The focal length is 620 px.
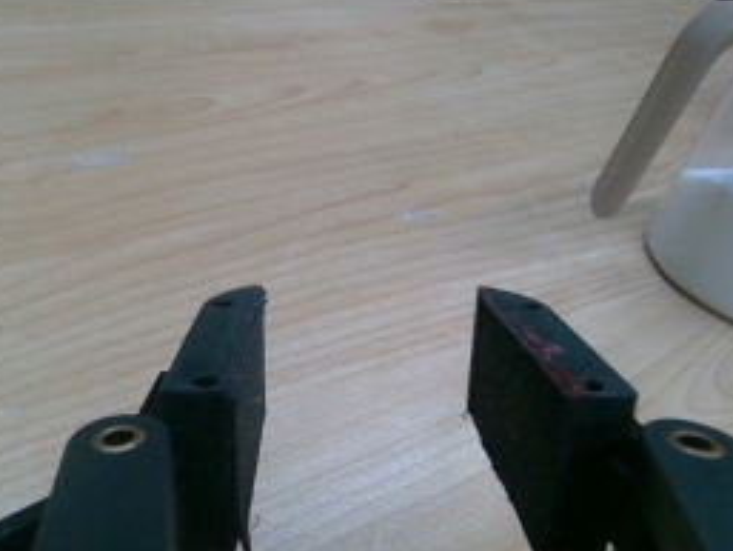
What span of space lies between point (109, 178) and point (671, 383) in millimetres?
203

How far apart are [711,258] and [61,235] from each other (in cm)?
21.8

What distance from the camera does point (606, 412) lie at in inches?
2.90

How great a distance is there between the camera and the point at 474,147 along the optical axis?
29.3 centimetres

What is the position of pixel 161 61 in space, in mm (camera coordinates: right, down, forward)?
(-105, -109, 311)

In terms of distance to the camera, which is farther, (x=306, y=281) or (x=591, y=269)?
(x=591, y=269)

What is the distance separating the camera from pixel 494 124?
315 millimetres

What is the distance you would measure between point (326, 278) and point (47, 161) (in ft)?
0.395

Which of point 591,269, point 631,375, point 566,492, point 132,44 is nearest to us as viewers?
point 566,492

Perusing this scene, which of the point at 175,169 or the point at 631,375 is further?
the point at 175,169

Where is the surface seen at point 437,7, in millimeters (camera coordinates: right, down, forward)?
(49, -188, 448)

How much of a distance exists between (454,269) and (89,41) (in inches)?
9.21

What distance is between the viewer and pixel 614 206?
0.215m

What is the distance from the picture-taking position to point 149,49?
319mm

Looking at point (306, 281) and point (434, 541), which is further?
point (306, 281)

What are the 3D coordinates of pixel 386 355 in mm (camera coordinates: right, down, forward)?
(5, 24, 182)

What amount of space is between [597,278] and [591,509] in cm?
16.4

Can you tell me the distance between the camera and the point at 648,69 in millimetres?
414

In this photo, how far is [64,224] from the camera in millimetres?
202

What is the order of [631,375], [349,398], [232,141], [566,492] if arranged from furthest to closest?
[232,141] → [631,375] → [349,398] → [566,492]

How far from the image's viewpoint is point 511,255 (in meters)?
0.232

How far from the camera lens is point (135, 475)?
0.060 metres

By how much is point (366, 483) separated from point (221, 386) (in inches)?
3.41
